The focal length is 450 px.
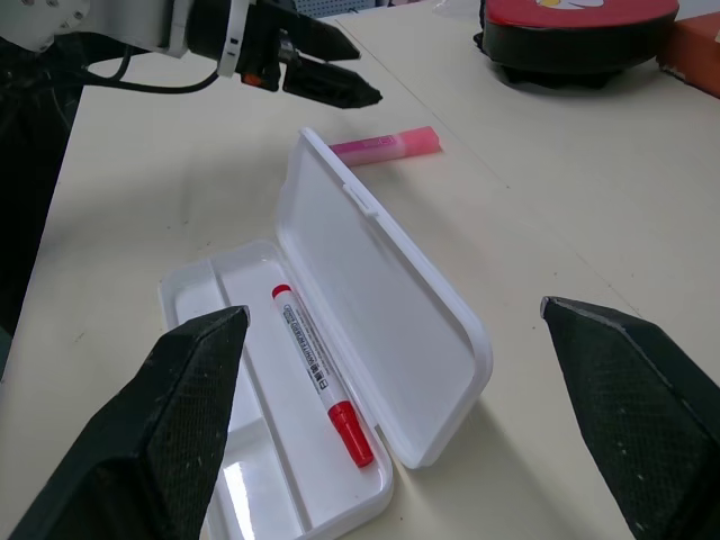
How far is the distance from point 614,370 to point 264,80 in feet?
0.967

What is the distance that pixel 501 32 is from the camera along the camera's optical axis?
477 millimetres

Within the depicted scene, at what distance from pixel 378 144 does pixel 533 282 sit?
0.191 meters

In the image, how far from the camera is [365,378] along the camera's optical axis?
0.762ft

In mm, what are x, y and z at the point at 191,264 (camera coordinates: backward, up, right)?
(-322, 3, -118)

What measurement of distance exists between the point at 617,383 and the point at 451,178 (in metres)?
0.327

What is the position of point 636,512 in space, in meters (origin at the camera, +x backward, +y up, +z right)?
(-0.069, -0.038, 0.044)

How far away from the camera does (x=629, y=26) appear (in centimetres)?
42.7

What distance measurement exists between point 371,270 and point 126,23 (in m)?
0.213

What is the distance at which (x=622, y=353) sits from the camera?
0.073 metres

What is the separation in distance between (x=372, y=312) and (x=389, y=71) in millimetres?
410

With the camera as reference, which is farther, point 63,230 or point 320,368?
point 63,230

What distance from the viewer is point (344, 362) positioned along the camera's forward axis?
0.243 meters

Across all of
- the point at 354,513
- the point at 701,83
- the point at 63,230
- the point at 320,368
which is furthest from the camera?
the point at 701,83

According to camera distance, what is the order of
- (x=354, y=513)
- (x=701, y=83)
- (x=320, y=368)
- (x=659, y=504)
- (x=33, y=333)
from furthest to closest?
(x=701, y=83) → (x=33, y=333) → (x=320, y=368) → (x=354, y=513) → (x=659, y=504)

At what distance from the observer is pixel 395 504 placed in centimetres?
20.6

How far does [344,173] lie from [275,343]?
113 mm

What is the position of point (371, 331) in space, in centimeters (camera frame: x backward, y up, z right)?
(-22.6, -3.1, 0.9)

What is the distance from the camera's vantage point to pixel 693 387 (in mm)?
63

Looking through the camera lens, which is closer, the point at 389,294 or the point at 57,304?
the point at 389,294

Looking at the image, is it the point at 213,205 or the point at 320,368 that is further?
the point at 213,205

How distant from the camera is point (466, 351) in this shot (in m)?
0.160

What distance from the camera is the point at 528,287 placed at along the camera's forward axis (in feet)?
0.966
